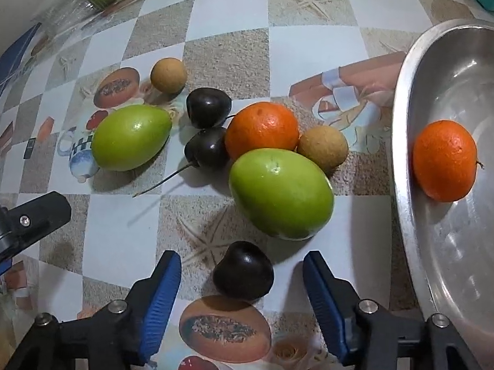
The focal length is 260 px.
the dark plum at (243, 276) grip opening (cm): 2.7
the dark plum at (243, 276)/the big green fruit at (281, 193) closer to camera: big green fruit
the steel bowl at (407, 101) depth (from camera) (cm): 9.9
